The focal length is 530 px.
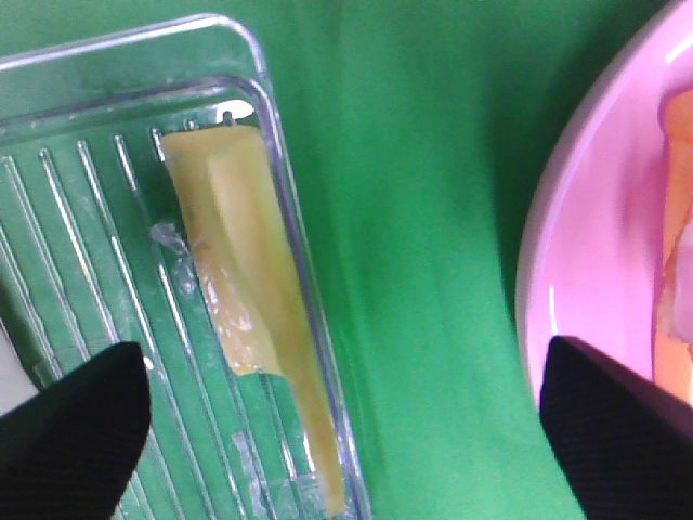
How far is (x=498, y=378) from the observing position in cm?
19.4

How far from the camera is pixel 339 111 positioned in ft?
0.530

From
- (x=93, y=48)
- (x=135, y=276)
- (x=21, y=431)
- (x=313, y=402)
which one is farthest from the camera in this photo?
(x=135, y=276)

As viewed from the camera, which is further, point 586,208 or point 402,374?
point 402,374

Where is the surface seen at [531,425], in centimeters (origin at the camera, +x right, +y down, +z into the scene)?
(7.0, 7.1, 20.1)

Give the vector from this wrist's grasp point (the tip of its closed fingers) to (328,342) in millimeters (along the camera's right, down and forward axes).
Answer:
(-5, 5, 64)

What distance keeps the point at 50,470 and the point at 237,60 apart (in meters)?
0.113

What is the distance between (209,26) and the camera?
151mm

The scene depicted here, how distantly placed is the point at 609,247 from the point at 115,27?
165mm

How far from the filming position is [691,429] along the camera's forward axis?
0.265ft

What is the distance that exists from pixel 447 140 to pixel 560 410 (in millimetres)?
86

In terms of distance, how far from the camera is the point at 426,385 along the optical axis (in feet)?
0.633

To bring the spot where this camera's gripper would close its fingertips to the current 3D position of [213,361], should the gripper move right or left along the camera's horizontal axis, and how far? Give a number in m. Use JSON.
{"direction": "left", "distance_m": 0.045}

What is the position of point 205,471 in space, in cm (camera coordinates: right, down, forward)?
(-5.1, 8.6, 19.7)

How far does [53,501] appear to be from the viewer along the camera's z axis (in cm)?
8.3

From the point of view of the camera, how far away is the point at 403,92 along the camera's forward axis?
161mm

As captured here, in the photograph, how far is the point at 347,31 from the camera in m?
0.155

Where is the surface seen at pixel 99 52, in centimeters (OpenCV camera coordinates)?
(-6.9, -5.2, 15.2)

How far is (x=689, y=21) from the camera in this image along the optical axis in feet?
0.480

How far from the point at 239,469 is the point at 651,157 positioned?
175 mm

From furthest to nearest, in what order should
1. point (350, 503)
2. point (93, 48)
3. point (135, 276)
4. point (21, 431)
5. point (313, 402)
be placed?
point (350, 503), point (135, 276), point (93, 48), point (313, 402), point (21, 431)

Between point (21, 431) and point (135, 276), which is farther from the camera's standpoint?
point (135, 276)

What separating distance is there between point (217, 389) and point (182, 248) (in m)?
0.052

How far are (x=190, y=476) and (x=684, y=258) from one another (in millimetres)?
177

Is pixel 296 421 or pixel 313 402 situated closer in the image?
pixel 313 402

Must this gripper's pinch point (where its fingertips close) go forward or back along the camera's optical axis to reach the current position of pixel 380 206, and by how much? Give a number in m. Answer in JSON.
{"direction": "forward", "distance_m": 0.051}

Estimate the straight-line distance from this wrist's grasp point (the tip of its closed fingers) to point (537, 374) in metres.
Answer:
0.065
